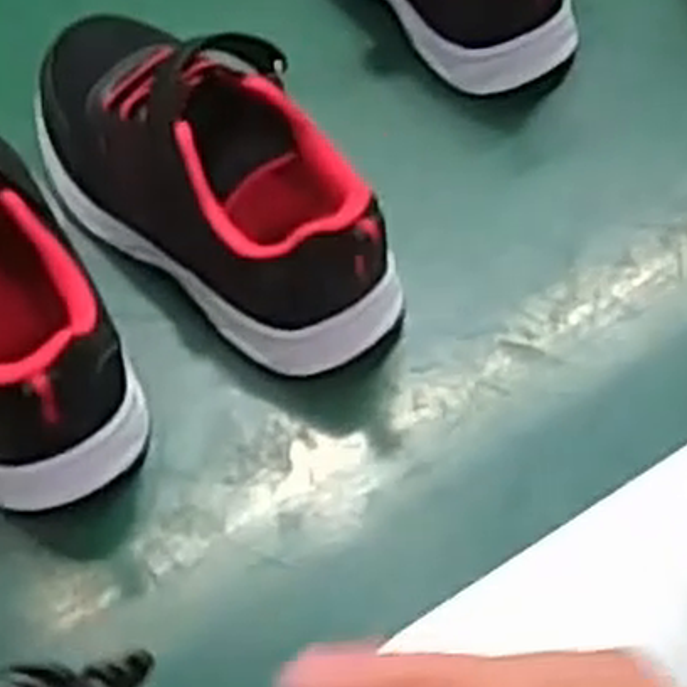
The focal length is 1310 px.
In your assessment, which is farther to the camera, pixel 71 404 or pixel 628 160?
pixel 628 160

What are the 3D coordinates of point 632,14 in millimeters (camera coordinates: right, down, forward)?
(136, -155, 610)

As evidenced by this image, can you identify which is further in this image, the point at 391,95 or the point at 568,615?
the point at 391,95

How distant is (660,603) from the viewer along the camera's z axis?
41.9 cm

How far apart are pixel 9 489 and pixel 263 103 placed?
17.3 cm

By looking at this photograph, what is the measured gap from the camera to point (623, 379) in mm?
494

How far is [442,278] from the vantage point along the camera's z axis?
1.740 ft

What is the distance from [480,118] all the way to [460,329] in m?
0.117

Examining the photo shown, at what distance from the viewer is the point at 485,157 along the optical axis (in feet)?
1.866

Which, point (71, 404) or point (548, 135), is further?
point (548, 135)

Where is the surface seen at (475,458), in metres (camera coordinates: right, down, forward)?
(0.049, 0.043, 0.486)

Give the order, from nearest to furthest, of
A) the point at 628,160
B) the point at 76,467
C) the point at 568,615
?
1. the point at 568,615
2. the point at 76,467
3. the point at 628,160

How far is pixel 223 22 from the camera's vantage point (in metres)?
0.637

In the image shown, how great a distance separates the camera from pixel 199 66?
1.671ft

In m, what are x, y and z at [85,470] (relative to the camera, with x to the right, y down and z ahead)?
(-0.094, 0.046, 0.480)

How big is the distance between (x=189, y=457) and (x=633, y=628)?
17.6 centimetres

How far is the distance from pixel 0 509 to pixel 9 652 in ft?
0.174

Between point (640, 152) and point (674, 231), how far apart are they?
48 mm

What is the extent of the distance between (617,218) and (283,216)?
0.144 metres

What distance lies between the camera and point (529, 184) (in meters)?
0.559

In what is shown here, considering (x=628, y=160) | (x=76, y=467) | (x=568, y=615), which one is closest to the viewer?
(x=568, y=615)

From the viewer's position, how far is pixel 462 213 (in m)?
0.551

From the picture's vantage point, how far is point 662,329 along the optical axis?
1.649 feet
